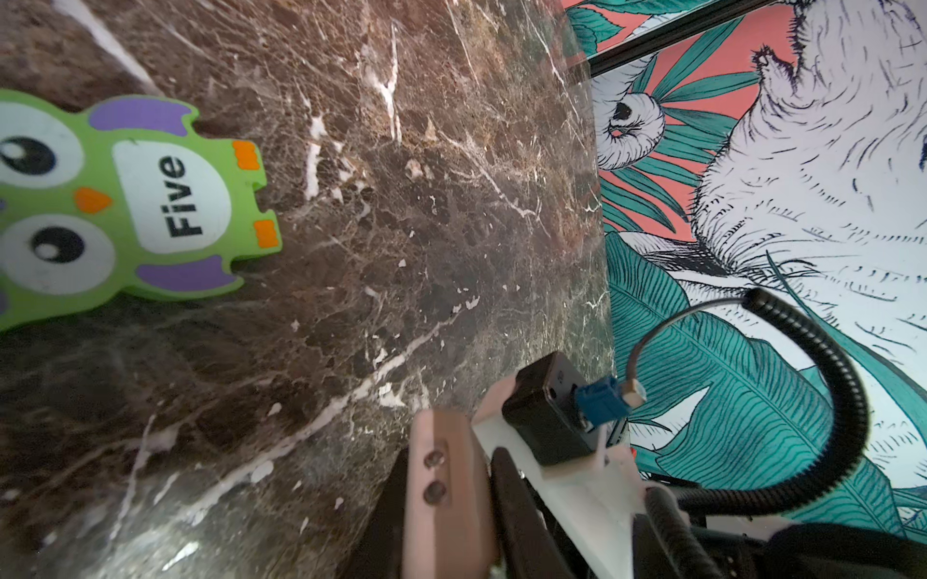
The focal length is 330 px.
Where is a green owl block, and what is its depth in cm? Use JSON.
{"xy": [126, 201], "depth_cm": 8.5}
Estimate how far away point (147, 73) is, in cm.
10.5
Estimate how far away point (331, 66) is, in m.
0.16
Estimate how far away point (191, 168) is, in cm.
9.7
